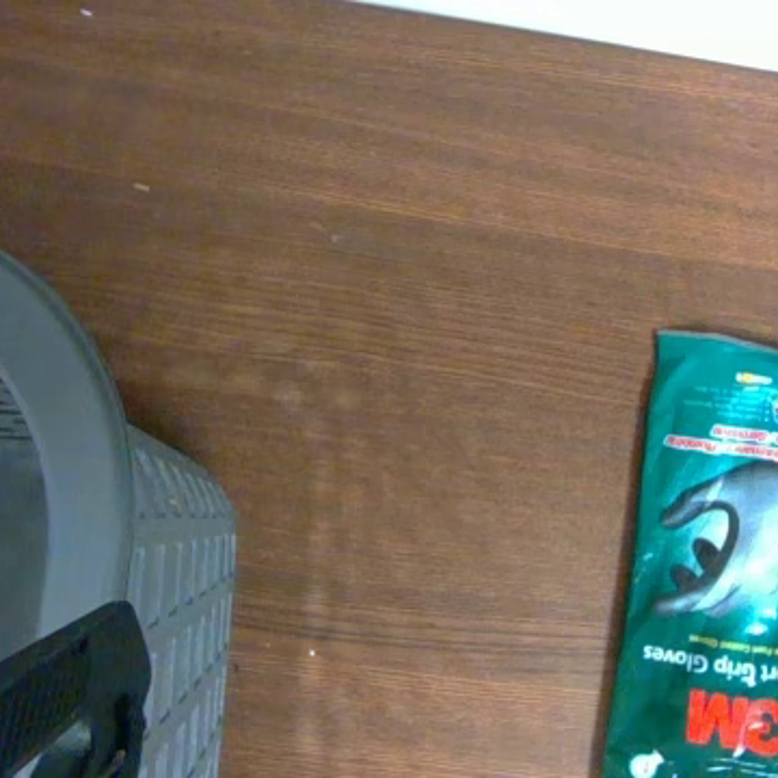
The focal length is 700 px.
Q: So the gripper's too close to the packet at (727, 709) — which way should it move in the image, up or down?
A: up
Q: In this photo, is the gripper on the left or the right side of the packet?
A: left
